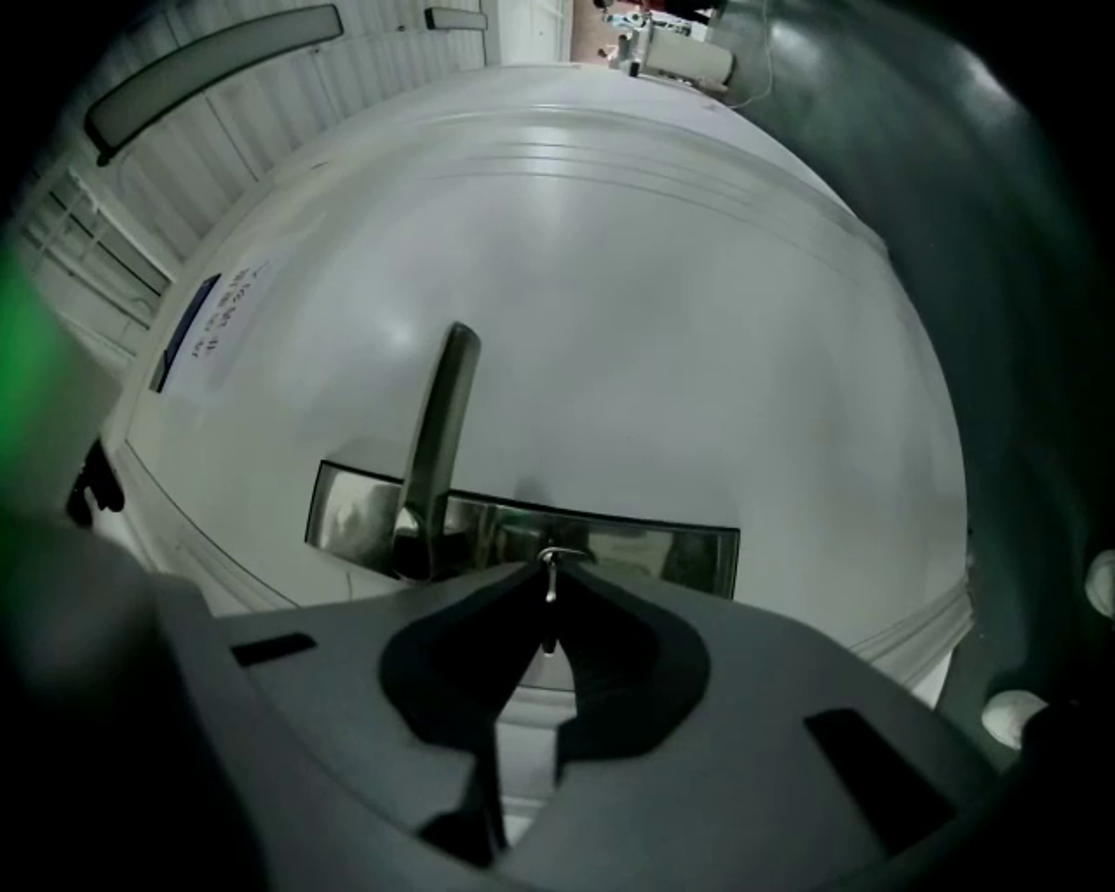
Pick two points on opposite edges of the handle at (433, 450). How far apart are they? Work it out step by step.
Actual size: about 2.2 cm
Edge pixels: (411, 447), (456, 455)
Apparent size = sqrt((456 - 411)^2 + (455 - 447)^2) = 46 px
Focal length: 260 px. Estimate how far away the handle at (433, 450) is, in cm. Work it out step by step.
Depth = focal length * actual size / apparent size = 260 * 2.2 / 46 = 12.4 cm
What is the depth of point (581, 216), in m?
0.256
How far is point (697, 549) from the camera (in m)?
0.164
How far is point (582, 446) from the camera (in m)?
0.185
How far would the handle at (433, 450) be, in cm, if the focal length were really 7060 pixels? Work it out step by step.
Depth = focal length * actual size / apparent size = 7060 * 2.2 / 46 = 337.7 cm
